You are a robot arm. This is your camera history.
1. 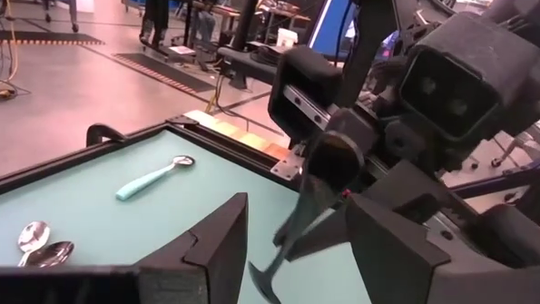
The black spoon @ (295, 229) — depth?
I'd estimate 14 cm.
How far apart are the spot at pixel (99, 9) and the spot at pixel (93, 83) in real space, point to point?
About 312 cm apart.
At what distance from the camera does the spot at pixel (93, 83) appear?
I'd say 286 cm.
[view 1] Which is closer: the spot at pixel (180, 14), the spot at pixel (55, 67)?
The spot at pixel (55, 67) sits closer.
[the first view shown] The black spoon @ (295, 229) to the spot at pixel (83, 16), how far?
I get 581 cm.
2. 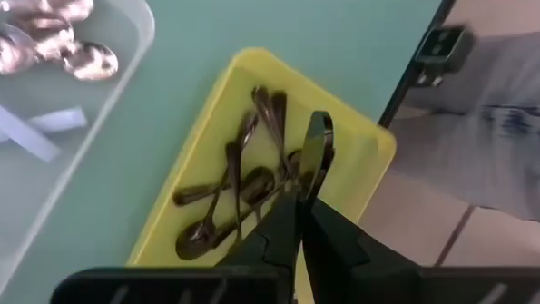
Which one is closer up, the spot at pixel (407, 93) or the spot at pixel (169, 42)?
the spot at pixel (169, 42)
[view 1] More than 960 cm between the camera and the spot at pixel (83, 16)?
no
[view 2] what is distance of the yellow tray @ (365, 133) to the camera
32 cm from the camera.
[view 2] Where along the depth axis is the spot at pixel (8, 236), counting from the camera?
Its depth is about 25 cm.
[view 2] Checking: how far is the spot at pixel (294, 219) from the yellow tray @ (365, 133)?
The distance is about 26 cm.
